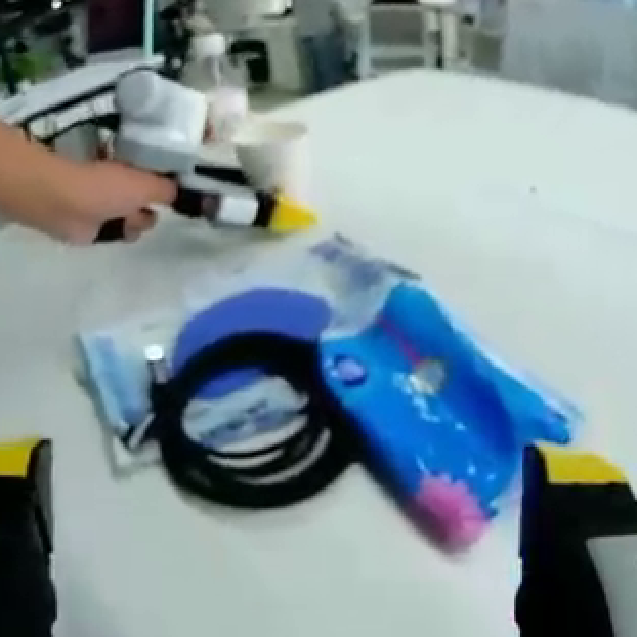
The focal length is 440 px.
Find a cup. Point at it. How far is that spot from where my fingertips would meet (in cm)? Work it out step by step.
Where the fingertips would meet: pixel (315, 434), depth ≈ 12.8 cm
Cup: pixel (271, 148), depth ≈ 36.8 cm
Forward = object depth - fingertip depth = 36.8 - 12.8 = 24.0 cm
Right of the fingertips ≈ -1.9 cm
Down from the fingertips ≈ -15.0 cm
Total distance = √(forward² + right² + down²) = √(24.0² + (-1.9)² + (-15.0)²) = 28.4 cm
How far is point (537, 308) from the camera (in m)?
0.265
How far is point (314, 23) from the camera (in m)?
3.200
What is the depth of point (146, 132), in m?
0.301
